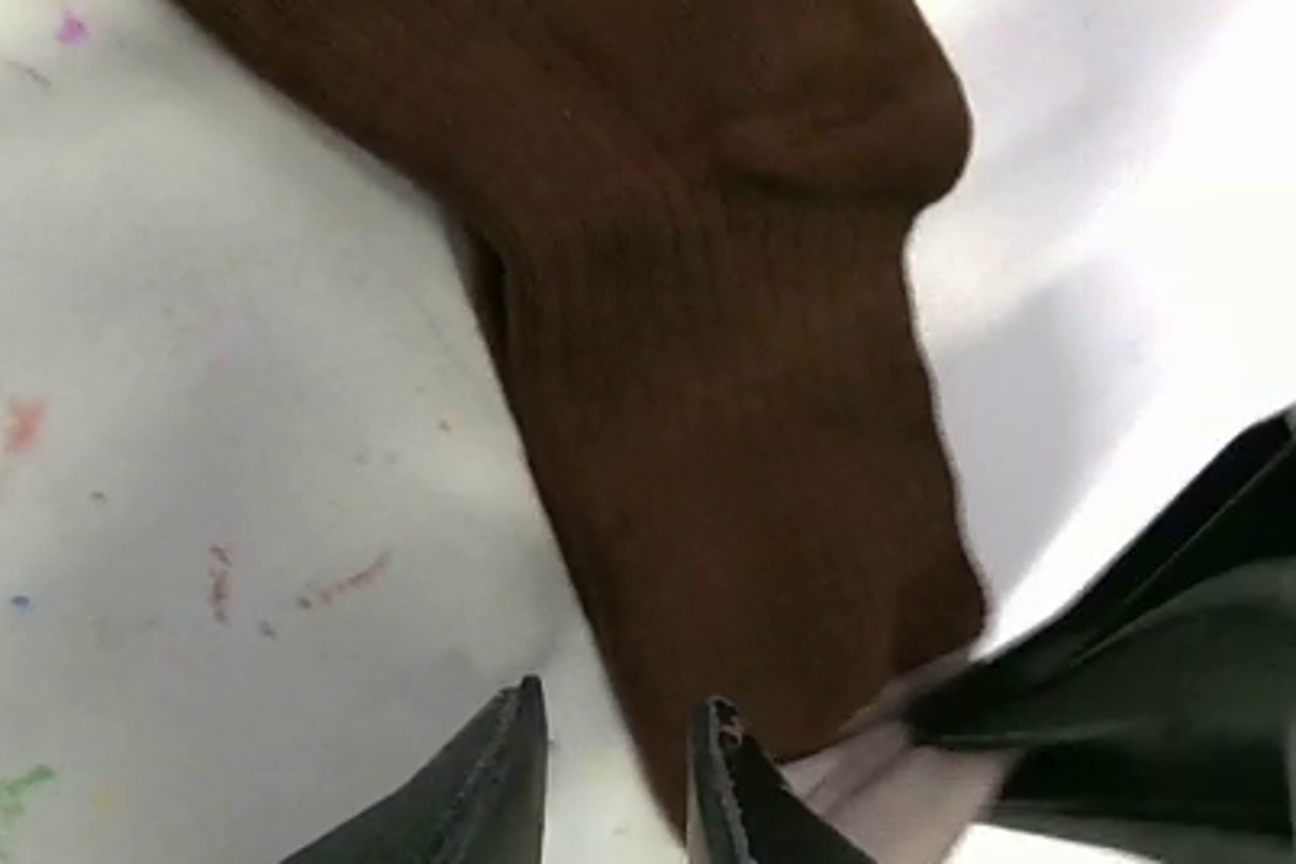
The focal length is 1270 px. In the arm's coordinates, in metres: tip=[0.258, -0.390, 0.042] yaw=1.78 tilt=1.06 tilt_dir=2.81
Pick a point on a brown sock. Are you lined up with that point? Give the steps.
Brown sock: at (646, 49)
Spot straight below the gripper: (479, 696)
Offset right in the picture ≈ 0.022 m
Offset up in the picture ≈ 0.089 m
Picture right, in the arm's axes = (cos(yaw), sin(yaw)) = (cos(1.78), sin(1.78)) = (-0.208, 0.978)
Picture up, in the arm's axes = (-sin(yaw), cos(yaw)) = (-0.978, -0.208)
Move = offset right · picture right + offset up · picture up = 0.022 · (-0.208, 0.978) + 0.089 · (-0.978, -0.208) = (-0.092, 0.003) m
Goal = tip + move = (0.258, -0.390) + (-0.092, 0.003) = (0.166, -0.387) m
Distance to move = √((-0.092)² + 0.003²) = 0.092 m
Lined up (within 0.02 m)? 0.092 ≥ 0.02, so no
